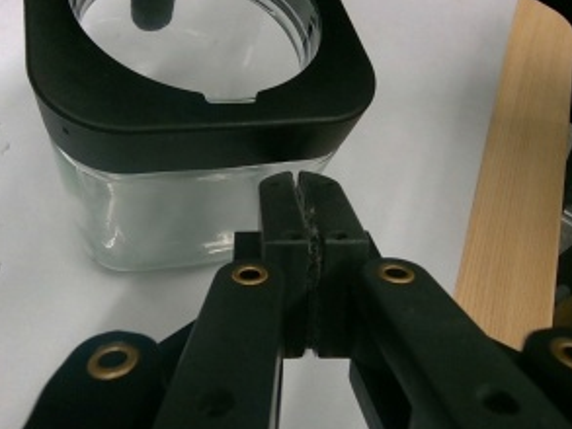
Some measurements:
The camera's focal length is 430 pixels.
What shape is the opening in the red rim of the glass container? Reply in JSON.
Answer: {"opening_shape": "round", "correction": "the rim is black, not red"}
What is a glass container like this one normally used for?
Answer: Holding or storing things
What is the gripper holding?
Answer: Nothing, its jaws are closed
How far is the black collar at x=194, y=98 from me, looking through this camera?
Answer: 0.08 m
